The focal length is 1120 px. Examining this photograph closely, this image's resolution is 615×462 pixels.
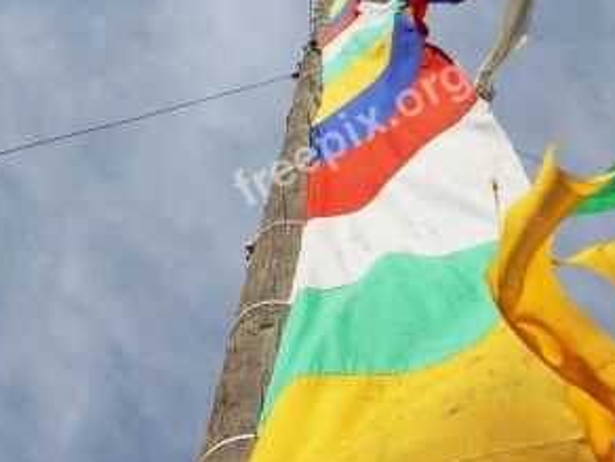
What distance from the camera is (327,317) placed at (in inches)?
153

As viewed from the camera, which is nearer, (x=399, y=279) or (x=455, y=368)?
(x=455, y=368)

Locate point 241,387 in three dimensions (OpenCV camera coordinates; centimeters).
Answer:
(-22, 52, 377)

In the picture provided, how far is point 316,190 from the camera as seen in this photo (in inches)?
192

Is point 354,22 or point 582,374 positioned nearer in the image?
point 582,374

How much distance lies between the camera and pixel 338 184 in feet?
16.2

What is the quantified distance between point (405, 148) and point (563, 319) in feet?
6.73

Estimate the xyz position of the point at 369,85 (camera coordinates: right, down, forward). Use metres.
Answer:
(0.33, -0.77, 5.89)

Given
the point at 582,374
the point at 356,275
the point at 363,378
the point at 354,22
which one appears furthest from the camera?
the point at 354,22

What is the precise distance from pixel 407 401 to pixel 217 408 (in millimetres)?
705

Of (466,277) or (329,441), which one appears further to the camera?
(466,277)

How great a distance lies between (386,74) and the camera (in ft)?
18.9

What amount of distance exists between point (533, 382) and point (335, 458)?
0.65m

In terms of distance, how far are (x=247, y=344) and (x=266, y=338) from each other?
70 millimetres

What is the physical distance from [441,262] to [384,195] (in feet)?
2.02

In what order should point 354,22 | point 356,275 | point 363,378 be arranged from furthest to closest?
1. point 354,22
2. point 356,275
3. point 363,378

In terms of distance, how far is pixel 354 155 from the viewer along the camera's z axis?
5.20 metres

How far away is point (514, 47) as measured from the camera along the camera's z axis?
5089mm

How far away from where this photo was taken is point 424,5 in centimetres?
567

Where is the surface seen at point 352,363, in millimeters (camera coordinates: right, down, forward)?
(146, 427, 3618)

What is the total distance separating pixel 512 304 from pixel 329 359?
0.81 meters

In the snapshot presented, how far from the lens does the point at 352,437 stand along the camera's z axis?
326 centimetres

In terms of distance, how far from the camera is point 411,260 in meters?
4.30
